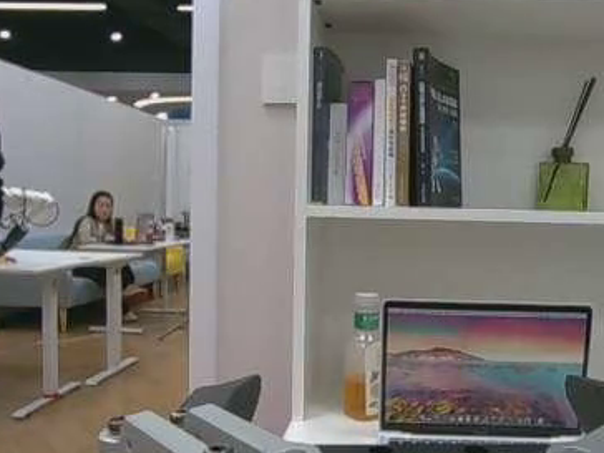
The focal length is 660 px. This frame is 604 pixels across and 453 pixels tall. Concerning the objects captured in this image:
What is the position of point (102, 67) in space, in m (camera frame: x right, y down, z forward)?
(-2.053, -1.651, 7.103)

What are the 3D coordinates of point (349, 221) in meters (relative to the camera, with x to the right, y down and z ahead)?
(0.093, -0.009, 1.259)

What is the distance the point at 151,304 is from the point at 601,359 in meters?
6.050

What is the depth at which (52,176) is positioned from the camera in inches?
237.66

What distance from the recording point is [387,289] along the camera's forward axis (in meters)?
1.251

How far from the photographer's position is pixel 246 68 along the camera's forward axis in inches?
50.95

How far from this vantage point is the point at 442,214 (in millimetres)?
996

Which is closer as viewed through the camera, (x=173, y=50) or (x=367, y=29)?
(x=367, y=29)

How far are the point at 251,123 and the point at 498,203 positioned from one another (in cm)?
50.1

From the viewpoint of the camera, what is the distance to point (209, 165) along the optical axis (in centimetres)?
130.5

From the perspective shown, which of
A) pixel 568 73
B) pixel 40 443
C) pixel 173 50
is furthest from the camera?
pixel 173 50

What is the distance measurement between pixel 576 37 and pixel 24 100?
5.584 meters

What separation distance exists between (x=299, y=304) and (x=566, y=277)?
0.548 meters

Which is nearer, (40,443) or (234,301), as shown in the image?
(234,301)

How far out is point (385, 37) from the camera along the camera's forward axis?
48.28 inches

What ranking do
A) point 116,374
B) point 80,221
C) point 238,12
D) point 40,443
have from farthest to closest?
point 80,221
point 116,374
point 40,443
point 238,12

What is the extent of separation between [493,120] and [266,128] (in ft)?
1.435

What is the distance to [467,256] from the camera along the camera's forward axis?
1228 millimetres

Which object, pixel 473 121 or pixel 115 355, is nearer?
pixel 473 121

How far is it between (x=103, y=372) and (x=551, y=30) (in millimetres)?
3667

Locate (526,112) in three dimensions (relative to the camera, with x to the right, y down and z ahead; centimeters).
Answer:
(42.5, -21.7, 120.1)

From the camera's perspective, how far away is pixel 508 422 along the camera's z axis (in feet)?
3.052

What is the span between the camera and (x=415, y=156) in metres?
1.053
